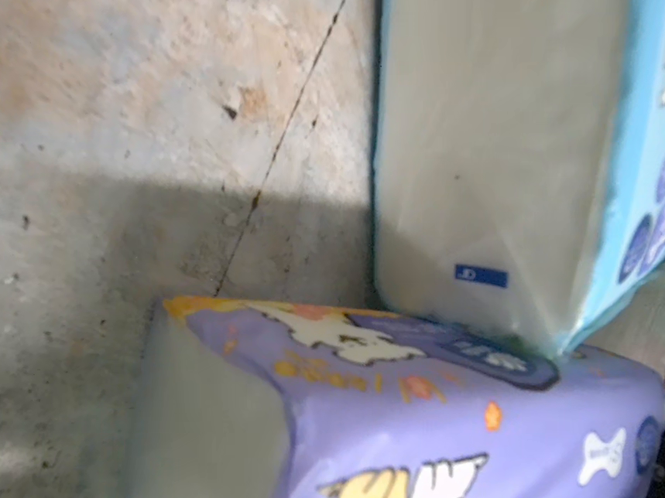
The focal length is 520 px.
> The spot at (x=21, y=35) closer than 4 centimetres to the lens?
No.
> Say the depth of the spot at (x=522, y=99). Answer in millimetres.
About 126 millimetres.
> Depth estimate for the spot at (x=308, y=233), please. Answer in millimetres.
About 135 millimetres.
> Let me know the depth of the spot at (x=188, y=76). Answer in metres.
About 0.103 metres.
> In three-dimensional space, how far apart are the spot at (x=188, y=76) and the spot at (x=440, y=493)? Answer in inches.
About 3.5 inches.
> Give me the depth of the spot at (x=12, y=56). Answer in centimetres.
About 7.9 centimetres.
